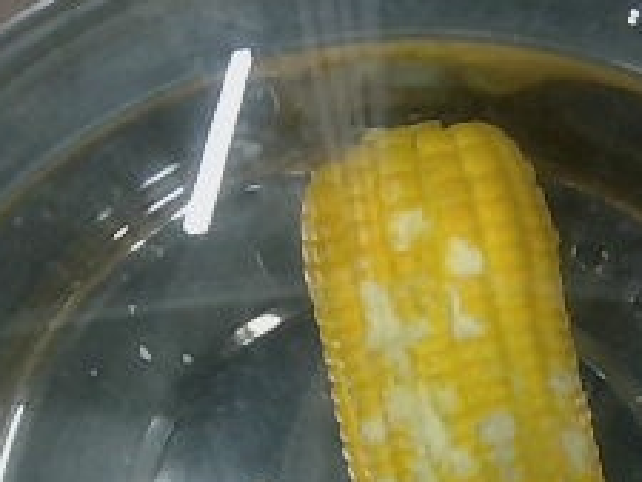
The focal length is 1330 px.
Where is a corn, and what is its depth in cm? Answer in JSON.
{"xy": [429, 246], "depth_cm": 24.6}
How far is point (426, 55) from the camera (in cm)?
23.4
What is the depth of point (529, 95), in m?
0.240
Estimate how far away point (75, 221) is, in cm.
24.2
